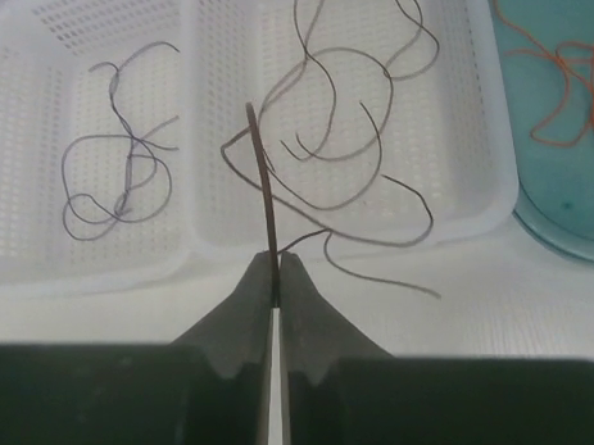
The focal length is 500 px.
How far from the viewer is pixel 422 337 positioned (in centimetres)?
45.4

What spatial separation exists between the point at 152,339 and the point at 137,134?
23.9 centimetres

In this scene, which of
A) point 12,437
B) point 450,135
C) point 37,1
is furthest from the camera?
point 37,1

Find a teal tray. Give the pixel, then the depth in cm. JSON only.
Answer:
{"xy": [547, 200], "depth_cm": 44.6}

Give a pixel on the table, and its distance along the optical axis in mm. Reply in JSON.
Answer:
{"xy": [534, 316], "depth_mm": 432}

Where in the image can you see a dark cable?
(264, 181)

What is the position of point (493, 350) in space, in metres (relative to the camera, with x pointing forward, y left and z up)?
(0.436, -0.168, -0.109)

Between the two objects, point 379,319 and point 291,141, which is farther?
point 291,141

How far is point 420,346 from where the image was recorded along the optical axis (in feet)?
1.487

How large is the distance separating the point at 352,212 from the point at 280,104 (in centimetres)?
14.4

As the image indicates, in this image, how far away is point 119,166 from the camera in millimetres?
583

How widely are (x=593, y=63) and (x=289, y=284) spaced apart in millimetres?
465

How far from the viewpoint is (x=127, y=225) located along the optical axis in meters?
0.564

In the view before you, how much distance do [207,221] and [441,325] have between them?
0.745 ft

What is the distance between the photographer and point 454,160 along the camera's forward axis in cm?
46.4

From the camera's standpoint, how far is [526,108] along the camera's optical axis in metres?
0.465

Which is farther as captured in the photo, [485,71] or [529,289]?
[529,289]

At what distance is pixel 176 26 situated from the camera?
1.941ft

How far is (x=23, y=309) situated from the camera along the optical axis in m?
0.590

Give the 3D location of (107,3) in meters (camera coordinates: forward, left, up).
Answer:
(0.561, 0.220, 0.254)
